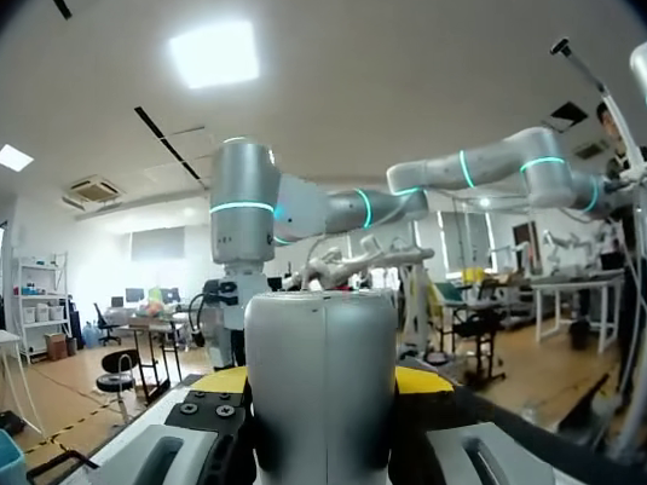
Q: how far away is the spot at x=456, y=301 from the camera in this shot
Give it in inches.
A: Estimated at 80.1 inches.
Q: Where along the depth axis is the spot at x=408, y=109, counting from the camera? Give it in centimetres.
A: 227.9 centimetres.
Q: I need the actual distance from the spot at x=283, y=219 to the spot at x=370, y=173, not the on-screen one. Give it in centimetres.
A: Roughly 370.2 centimetres.
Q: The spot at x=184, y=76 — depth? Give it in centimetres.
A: Roughly 144.3 centimetres.
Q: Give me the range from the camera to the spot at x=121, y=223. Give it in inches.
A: Approximately 159.0 inches.
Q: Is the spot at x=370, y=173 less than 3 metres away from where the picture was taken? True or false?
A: False.
